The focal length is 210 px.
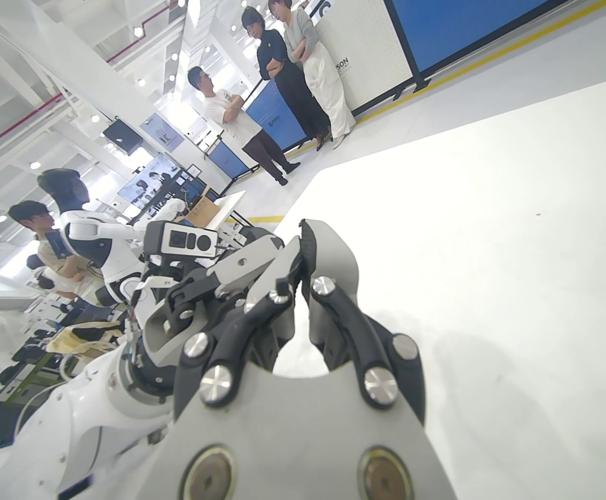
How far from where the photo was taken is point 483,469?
0.513 ft

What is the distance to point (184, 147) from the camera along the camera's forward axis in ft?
12.68

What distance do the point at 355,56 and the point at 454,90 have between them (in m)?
1.03

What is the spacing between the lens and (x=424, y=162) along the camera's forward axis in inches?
15.68

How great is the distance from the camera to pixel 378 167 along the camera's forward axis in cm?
49.7

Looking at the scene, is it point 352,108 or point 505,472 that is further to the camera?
point 352,108

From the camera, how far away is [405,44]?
1.88m

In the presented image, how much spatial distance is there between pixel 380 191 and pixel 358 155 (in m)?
1.82

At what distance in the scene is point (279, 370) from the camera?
1.064 ft

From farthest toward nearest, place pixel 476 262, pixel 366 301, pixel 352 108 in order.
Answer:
pixel 352 108 > pixel 366 301 > pixel 476 262

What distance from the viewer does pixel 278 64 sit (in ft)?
6.90

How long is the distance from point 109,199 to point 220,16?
384.6 centimetres

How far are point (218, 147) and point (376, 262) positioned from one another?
466.3 cm

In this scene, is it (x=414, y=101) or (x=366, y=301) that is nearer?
(x=366, y=301)

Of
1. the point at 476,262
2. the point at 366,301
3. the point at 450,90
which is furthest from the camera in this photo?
the point at 450,90

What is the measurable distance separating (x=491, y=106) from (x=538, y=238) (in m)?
1.64

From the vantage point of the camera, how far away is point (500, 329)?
0.646ft

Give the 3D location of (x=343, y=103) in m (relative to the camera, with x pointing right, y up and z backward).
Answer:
(0.263, 1.422, -2.297)

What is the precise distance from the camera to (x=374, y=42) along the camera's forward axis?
1.96m

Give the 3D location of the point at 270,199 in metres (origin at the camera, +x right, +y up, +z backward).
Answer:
(-0.693, 0.488, -2.964)

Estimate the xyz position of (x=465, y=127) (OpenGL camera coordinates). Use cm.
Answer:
(26.2, 19.1, -37.8)

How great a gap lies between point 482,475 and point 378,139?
219.4 cm

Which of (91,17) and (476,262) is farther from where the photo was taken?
(91,17)
